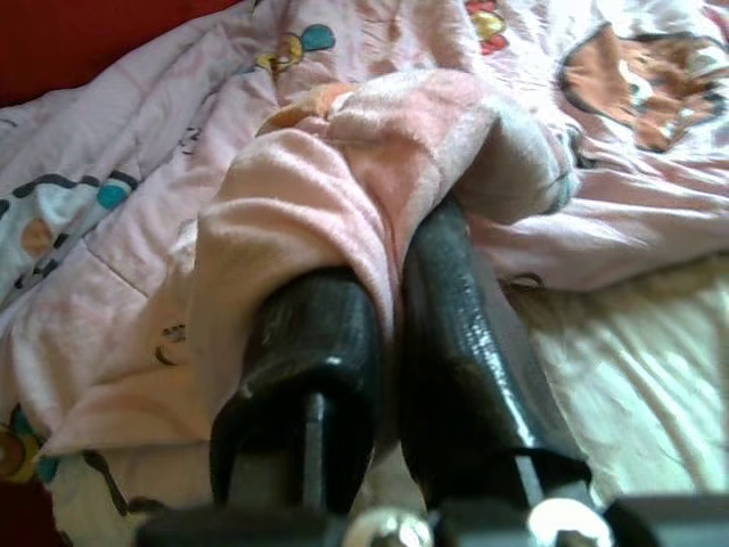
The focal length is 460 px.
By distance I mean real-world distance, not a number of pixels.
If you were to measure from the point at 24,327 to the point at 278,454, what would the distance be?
0.431m

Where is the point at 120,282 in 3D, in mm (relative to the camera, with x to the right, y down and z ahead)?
(-213, 10, 403)

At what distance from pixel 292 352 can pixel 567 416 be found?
311 millimetres

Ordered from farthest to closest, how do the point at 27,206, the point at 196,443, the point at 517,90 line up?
the point at 517,90, the point at 27,206, the point at 196,443

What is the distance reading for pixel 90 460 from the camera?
0.333 m

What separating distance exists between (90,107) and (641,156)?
0.541 metres

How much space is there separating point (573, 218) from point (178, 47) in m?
0.509

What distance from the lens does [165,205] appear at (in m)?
0.445

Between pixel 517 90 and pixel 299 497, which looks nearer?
pixel 299 497

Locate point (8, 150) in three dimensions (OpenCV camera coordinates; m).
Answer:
(-0.336, -0.115, 0.433)

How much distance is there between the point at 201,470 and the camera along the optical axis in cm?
31.6

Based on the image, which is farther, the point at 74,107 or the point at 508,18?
the point at 508,18

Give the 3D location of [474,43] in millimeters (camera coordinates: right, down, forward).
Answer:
(140, -277, 549)

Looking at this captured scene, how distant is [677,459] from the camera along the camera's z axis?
30.4 cm

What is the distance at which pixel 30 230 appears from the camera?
1.350 ft

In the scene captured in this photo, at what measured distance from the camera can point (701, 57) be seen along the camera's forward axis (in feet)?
1.610

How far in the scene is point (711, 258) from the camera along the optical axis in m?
0.387

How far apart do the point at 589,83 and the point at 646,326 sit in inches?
11.46

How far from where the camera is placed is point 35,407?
0.372 metres

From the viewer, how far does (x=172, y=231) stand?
428mm

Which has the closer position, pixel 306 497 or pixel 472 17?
pixel 306 497

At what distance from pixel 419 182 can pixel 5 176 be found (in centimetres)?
48.4

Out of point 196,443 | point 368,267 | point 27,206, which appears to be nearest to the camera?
point 368,267
